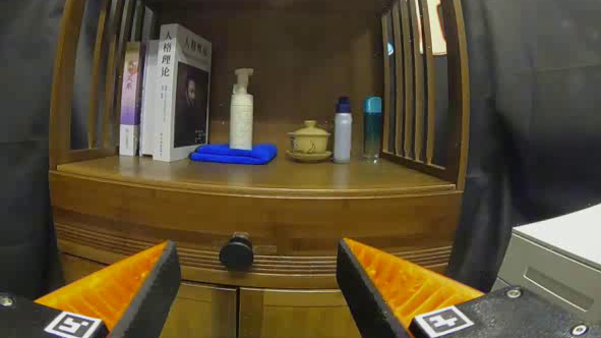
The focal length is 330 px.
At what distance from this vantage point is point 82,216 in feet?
1.194

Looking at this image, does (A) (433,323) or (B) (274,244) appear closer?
(A) (433,323)

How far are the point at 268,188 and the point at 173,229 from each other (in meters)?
0.127

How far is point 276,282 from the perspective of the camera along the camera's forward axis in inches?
15.36

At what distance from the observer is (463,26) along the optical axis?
356 mm

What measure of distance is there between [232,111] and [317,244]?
0.359 meters

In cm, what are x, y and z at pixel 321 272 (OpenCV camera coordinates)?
(2.9, 14.6, 39.2)

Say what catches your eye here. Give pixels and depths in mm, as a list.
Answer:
- teal bottle [373, 128]: 653 mm
- wooden cabinet [259, 204]: 374 mm
- round dark knob [236, 252]: 337 mm
- white pump bottle [240, 110]: 611 mm
- small lidded tea bowl [310, 141]: 610 mm
- blue cloth [232, 155]: 577 mm

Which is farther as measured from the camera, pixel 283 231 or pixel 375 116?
pixel 375 116

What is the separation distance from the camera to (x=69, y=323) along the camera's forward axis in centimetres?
6.6

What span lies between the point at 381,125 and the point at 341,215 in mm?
386

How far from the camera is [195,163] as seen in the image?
0.536 metres

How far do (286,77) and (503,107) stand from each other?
3.142ft

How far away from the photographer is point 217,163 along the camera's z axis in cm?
56.4

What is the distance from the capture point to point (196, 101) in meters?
0.615

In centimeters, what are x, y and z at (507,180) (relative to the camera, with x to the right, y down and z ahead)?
(85.8, 10.4, 118.7)

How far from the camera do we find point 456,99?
1.263 feet
